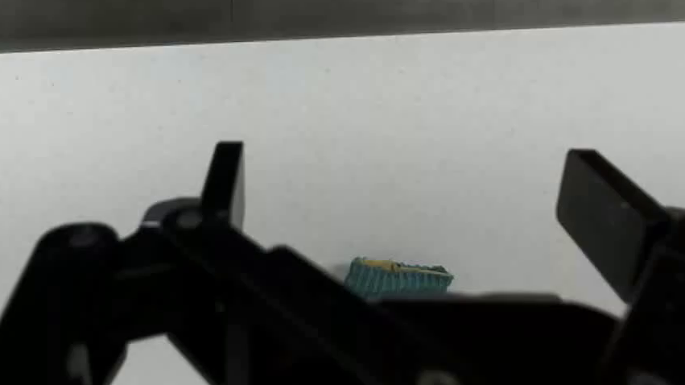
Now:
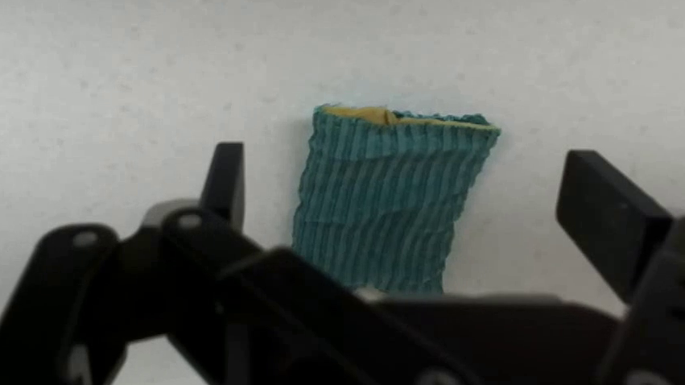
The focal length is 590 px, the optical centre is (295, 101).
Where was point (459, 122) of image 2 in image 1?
[431, 271]
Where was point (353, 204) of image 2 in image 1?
hidden
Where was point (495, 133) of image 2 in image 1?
[450, 277]
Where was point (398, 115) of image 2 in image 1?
[397, 265]
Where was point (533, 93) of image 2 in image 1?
[468, 253]
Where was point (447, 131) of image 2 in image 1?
[425, 276]
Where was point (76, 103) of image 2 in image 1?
hidden
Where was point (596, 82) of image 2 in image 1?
[501, 249]
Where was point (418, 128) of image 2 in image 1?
[410, 274]
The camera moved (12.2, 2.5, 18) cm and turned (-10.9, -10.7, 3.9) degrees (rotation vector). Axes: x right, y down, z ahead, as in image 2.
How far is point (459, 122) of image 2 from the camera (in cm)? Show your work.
Same point in image 1: (431, 271)
Lens distortion: small
With the camera's turn undone = (431, 271) rotated by (10.9, 10.7, -3.9) degrees = (555, 148)
Disparity in x = 555 - 459 = 96 px
Pixels from centre = 555 - 295 = 260 px
Depth = (focal length × move right - pixels from centre × move ahead) / disparity = (590 × 12.2 - 260 × 18) / 96 = (7198 - 4680) / 96 = 2518 / 96 = 26.2 cm
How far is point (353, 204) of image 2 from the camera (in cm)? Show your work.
Same point in image 1: hidden, so can't triangulate
Depth by eye ≈ 27.2 cm
